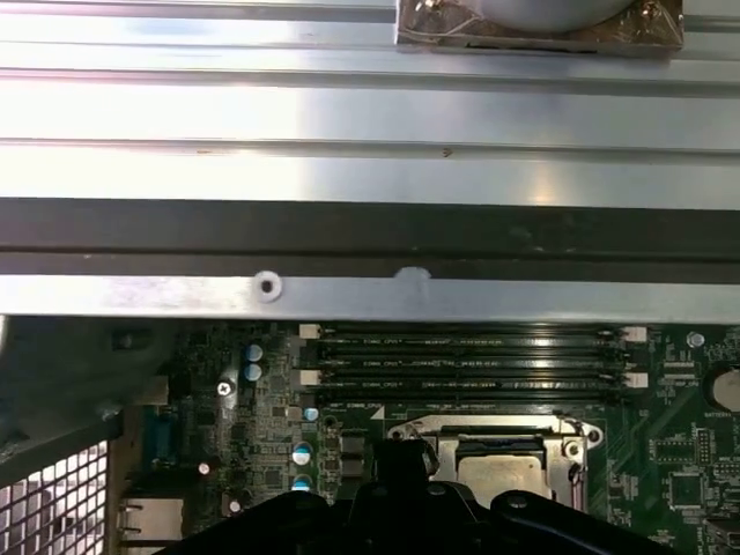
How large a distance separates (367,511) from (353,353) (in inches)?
4.56

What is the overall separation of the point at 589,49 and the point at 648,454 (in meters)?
0.217

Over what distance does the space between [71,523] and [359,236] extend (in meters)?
0.158

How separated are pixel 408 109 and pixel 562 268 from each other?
206 mm

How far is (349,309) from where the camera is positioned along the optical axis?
2.86 inches

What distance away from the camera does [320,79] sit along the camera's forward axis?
0.256 meters

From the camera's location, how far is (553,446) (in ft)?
0.694

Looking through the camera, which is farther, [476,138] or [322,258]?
[476,138]

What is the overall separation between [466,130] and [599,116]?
77mm

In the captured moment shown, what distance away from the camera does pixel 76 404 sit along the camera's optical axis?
126 mm

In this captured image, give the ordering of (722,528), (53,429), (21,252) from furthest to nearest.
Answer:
(722,528), (53,429), (21,252)

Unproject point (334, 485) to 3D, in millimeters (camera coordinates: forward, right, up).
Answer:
(213, -15, -94)

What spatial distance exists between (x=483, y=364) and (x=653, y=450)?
92 millimetres

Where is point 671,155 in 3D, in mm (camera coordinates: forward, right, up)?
(256, 172, 72)

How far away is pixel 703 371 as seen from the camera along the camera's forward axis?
8.74 inches

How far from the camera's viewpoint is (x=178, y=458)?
0.694 ft

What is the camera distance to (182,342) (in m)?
0.216

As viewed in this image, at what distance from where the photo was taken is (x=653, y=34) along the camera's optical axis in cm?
24.9

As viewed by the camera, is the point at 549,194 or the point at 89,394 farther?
the point at 549,194

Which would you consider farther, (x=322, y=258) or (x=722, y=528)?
(x=722, y=528)

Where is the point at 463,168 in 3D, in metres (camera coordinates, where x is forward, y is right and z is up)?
(0.257, 0.054, 0.064)

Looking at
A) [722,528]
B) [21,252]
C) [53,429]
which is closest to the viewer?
[21,252]

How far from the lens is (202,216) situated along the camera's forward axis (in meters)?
0.072
